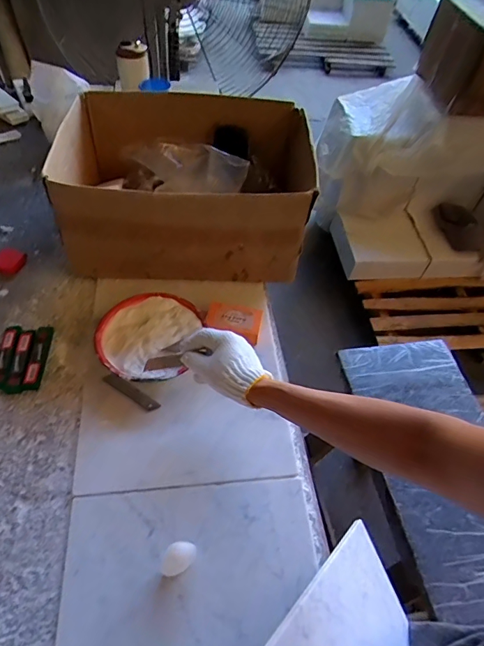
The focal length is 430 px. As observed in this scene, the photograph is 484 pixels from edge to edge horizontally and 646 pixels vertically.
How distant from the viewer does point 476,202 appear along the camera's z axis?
159.5 centimetres

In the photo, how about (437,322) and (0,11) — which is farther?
(0,11)

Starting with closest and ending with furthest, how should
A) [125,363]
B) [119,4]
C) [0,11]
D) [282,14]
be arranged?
[125,363]
[119,4]
[282,14]
[0,11]

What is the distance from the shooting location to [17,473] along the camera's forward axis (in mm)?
582

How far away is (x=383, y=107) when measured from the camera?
1.494 metres

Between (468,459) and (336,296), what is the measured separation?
4.302 feet

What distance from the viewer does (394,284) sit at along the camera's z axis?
5.387 ft

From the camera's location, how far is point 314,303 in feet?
5.163

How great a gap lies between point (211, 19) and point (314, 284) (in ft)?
3.012

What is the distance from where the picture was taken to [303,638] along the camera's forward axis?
0.424 meters

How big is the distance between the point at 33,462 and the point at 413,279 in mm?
1451

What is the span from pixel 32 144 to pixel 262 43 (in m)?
1.324

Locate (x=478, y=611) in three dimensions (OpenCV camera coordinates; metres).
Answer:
(0.355, 0.433, 0.645)

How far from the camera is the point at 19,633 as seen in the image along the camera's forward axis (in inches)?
18.87

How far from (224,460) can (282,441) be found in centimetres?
8.9

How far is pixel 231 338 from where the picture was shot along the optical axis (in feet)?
1.816

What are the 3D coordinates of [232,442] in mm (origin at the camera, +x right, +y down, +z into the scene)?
(-13, 170, 612)

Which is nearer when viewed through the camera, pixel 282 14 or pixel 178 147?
pixel 178 147

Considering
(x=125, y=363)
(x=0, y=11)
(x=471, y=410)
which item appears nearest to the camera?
(x=125, y=363)

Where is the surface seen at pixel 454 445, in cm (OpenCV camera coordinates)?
(17.9, 10.3, 36.3)

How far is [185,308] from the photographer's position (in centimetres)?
70.0

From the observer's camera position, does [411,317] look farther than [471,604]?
Yes

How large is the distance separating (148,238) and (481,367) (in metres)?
1.365
